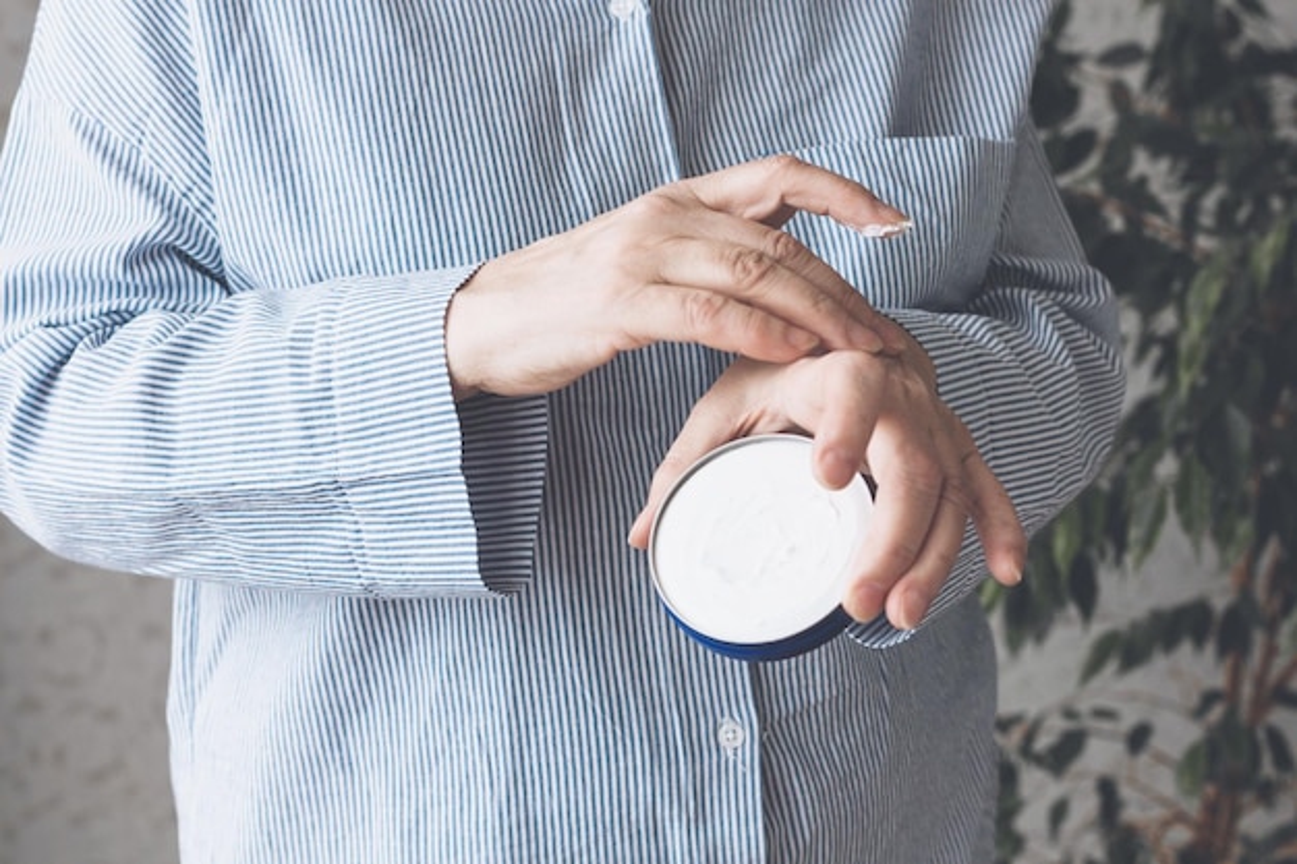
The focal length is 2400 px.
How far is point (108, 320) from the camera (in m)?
1.10
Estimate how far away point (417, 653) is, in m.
1.11
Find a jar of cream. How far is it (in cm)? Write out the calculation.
Pixel: (759, 550)
Edges: (728, 655), (790, 436)
Size in the image = √((790 − 728)² + (655 − 436)²) = 228 px
Real size ≈ 9.3 cm
Depth = focal length × real size / size in the image = 2400 × 9.3 / 228 = 97.9 cm
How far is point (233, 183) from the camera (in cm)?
111.2
